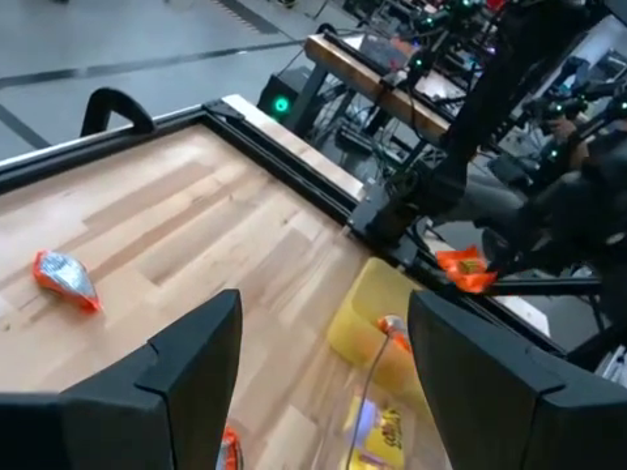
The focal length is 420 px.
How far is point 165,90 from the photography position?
8.560ft

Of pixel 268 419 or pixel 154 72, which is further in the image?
pixel 154 72

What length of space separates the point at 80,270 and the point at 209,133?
401mm

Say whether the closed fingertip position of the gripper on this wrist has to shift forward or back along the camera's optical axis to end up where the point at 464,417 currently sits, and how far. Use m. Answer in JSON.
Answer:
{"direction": "back", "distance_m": 0.028}

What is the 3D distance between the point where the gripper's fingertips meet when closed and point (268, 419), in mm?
327

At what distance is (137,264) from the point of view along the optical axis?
44.6 centimetres

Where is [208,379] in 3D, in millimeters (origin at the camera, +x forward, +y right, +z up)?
(76, -19, -26)

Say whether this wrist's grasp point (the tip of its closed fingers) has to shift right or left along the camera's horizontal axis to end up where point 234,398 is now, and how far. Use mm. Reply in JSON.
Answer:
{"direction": "left", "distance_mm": 79}

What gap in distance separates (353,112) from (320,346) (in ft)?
8.791

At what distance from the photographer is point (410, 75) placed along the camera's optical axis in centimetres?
171.0

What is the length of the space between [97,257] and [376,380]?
13.26 inches

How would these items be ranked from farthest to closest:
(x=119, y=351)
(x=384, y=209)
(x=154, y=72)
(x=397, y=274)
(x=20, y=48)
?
1. (x=154, y=72)
2. (x=20, y=48)
3. (x=384, y=209)
4. (x=397, y=274)
5. (x=119, y=351)

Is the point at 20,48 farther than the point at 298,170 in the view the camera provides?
Yes

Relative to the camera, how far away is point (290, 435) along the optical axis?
39.4 cm

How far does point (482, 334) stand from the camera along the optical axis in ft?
0.265

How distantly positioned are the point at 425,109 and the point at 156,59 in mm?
2052

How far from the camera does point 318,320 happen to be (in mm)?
524

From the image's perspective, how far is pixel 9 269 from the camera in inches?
14.48

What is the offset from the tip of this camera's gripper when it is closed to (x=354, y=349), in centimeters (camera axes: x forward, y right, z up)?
(37.7, 4.2, -11.1)

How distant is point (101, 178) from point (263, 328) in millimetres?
272

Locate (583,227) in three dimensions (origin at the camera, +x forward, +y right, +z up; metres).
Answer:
(0.411, 0.254, 0.007)

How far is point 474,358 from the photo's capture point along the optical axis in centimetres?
7.8

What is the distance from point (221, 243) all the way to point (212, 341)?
1.542 ft

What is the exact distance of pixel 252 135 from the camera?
2.492 feet

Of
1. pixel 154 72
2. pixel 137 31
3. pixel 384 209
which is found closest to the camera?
pixel 384 209

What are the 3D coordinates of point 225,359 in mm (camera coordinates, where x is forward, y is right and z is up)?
(87, -19, -26)
